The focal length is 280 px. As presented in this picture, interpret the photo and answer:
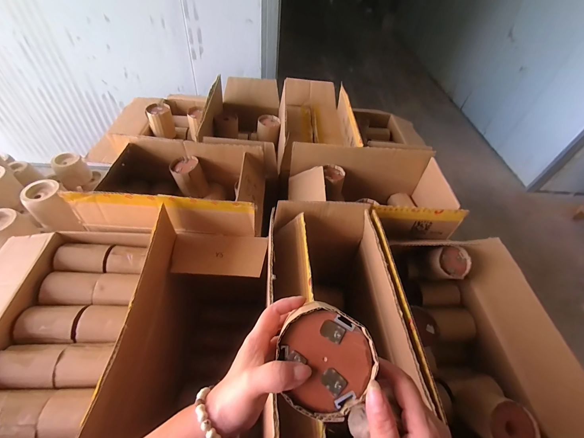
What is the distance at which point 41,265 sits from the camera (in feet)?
2.17

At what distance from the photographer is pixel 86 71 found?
1360 mm

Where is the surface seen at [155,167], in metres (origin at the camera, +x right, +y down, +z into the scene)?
(-0.430, -0.162, 0.875)

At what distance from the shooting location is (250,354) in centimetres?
25.7

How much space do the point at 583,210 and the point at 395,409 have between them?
7.869ft

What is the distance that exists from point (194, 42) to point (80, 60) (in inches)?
22.15

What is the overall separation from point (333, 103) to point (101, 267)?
3.486 ft

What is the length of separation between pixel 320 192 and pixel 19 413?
0.77m

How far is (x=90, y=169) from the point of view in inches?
55.46

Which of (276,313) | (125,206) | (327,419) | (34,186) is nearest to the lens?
(327,419)

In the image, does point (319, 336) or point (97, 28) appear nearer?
point (319, 336)

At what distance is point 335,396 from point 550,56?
2731 millimetres

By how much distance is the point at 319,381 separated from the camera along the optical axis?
9.19 inches

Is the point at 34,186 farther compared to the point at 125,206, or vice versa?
the point at 34,186

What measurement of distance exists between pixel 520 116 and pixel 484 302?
2.11 meters

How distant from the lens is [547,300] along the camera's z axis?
1409 mm

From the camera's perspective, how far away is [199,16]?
3.942ft

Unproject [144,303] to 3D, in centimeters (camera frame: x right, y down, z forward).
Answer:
(-29.0, 16.7, 54.5)

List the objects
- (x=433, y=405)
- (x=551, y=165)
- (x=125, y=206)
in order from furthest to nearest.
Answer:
(x=551, y=165) > (x=125, y=206) > (x=433, y=405)

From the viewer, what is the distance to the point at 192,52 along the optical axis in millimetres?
1309

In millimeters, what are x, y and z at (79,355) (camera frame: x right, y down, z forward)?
(-431, 276, 561)

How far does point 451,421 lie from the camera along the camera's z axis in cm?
55.8

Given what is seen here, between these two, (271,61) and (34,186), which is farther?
(271,61)
